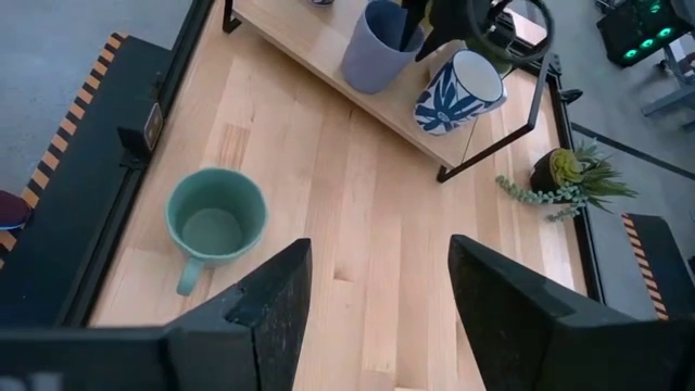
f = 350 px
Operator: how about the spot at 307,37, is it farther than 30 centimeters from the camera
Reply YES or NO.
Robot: YES
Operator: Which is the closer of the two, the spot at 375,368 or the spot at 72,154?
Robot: spot at 375,368
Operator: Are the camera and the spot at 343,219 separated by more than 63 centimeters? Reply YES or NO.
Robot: NO
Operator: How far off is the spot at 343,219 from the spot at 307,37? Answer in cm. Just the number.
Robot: 27.4
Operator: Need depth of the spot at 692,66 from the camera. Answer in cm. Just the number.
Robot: 315.6
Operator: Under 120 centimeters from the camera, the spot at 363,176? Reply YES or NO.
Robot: YES
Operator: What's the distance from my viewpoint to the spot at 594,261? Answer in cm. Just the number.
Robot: 61.7
